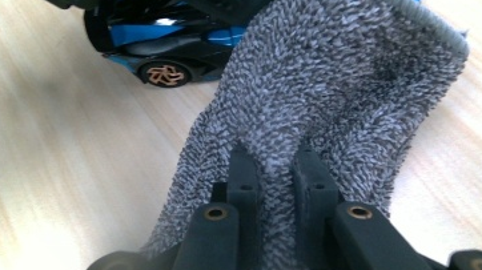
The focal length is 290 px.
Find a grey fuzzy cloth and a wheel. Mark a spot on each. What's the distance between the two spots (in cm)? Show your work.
Grey fuzzy cloth: pixel (345, 65), depth ~ 7.7 cm
Wheel: pixel (164, 73), depth ~ 13.7 cm
Offset across the image ~ 6.7 cm
Depth offset = 13.7 - 7.7 = 6.0 cm
Distance = sqrt(offset across the image**2 + depth offset**2) = sqrt(6.7**2 + 6.0**2) = 9.0 cm
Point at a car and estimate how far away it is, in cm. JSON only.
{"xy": [151, 33], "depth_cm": 12.6}
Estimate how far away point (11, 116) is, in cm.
15.7
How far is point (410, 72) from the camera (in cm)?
8.1
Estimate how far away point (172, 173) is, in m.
0.133
